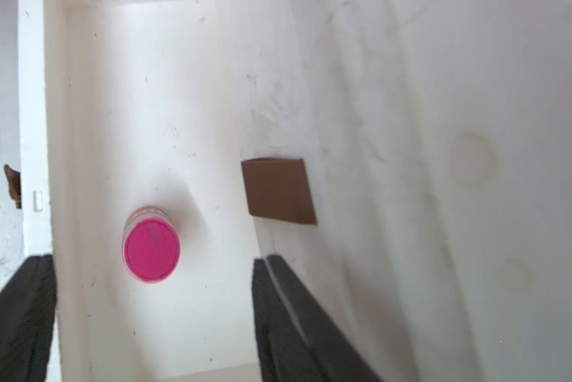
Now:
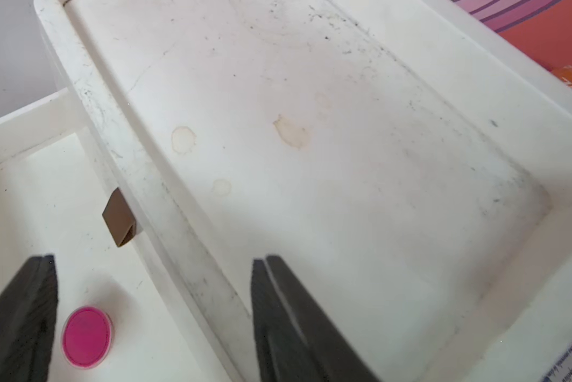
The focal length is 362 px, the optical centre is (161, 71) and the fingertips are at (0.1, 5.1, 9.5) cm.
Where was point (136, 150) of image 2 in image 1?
[410, 160]
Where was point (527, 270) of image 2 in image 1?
out of view
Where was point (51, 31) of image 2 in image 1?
out of view
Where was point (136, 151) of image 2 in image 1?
[411, 164]
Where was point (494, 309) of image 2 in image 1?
out of view
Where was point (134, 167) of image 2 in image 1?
[399, 190]
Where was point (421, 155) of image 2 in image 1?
out of view
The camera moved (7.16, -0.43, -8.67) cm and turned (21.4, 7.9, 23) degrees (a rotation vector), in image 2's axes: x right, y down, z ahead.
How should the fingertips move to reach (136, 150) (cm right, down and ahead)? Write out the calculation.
In image 1: (410, 160)
Lens distortion: small
Corrected for the turn = (410, 160) rotated by (-21.4, -7.9, -23) degrees = (408, 199)
Disparity in x = 408 - 136 = 272 px
Pixels from centre = 408 - 161 = 247 px
Depth = (focal length * move right - pixels from centre * move ahead) / disparity = (362 * 7.16 - 247 * (-8.67)) / 272 = (2591.92 - (-2141.49)) / 272 = 4733.41 / 272 = 17.4 cm
Right of the camera: about -1.2 cm
Down from the camera: about 3.5 cm
From the fingertips = (right, down, depth) - fingertips = (-1.2, 3.5, 17.4) - (0.1, 5.1, 9.5) = (-1.3, -1.6, 7.9) cm
If I closed now, would that point be between the fingertips? no
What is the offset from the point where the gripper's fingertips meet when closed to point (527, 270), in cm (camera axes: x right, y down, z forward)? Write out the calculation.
In image 1: out of view, so can't triangulate
Depth: about 15.4 cm
Right of the camera: about 15.6 cm
Down from the camera: about 7.9 cm
From the fingertips = (right, down, depth) - fingertips = (15.6, 7.9, 15.4) - (0.1, 5.1, 9.5) = (15.5, 2.8, 5.9) cm
If I closed now, would that point be between the fingertips? no
